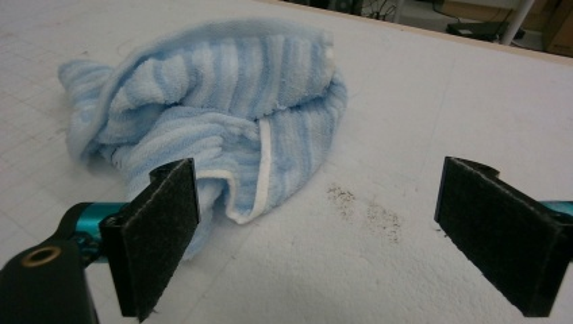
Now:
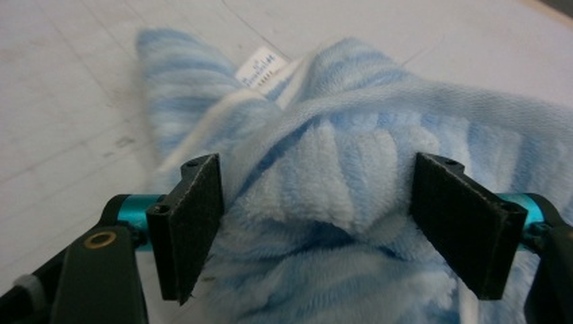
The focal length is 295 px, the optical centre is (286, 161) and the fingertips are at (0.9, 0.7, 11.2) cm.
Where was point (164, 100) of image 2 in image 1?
[81, 93]
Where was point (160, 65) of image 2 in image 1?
[74, 77]
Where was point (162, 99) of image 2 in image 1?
[80, 93]
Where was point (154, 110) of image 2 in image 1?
[76, 101]
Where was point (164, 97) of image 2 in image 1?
[81, 92]
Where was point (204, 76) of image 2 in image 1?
[100, 72]
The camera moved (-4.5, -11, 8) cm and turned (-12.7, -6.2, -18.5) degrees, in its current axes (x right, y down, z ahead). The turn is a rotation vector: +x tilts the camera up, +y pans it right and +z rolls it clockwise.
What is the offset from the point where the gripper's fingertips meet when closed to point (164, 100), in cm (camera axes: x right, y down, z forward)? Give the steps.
Same point in image 1: (81, 93)
Lens distortion: small
Without the rotation = (81, 93) rotated by (12.7, 6.2, 18.5) degrees = (150, -34)
Shift in y = -34 - 100 = -134 px
Pixels from centre = -34 - 161 = -195 px
Depth = (focal length · move down - pixels from centre · move ahead) / shift = (295 · (-11) - (-195) · 8) / (-134) = (-3245 - (-1560)) / (-134) = -1685 / (-134) = 12.6 cm
Right of the camera = (x - centre x) · depth / focal length = (164 - 286) · 12.6 / 295 = -5.2 cm
Down from the camera = (y - centre y) · depth / focal length = (100 - 161) · 12.6 / 295 = -2.6 cm
From the fingertips = (right, down, depth) - fingertips = (-5.2, -2.6, 12.6) - (0.9, 0.7, 11.2) = (-6.1, -3.3, 1.4) cm
Between the fingers? no
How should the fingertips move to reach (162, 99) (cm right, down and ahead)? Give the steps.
Same point in image 1: (80, 93)
Lens distortion: small
Without the rotation = (80, 93) rotated by (12.7, 6.2, 18.5) degrees = (149, -34)
Shift in y = -34 - 99 = -133 px
Pixels from centre = -34 - 161 = -195 px
Depth = (focal length · move down - pixels from centre · move ahead) / shift = (295 · (-11) - (-195) · 8) / (-133) = (-3245 - (-1560)) / (-133) = -1685 / (-133) = 12.7 cm
Right of the camera = (x - centre x) · depth / focal length = (162 - 286) · 12.7 / 295 = -5.3 cm
Down from the camera = (y - centre y) · depth / focal length = (99 - 161) · 12.7 / 295 = -2.7 cm
From the fingertips = (right, down, depth) - fingertips = (-5.3, -2.7, 12.7) - (0.9, 0.7, 11.2) = (-6.2, -3.4, 1.5) cm
Between the fingers? no
